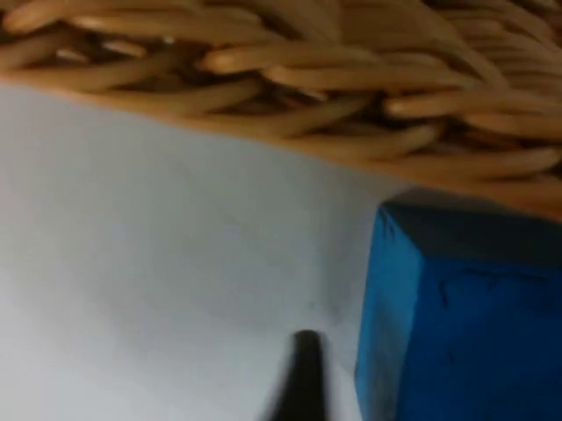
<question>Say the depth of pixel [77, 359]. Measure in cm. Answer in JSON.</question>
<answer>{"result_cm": 14.6}</answer>
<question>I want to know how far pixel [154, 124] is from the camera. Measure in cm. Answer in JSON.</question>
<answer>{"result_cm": 13.0}</answer>
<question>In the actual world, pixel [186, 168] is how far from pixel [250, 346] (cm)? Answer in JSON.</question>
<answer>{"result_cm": 5.0}</answer>
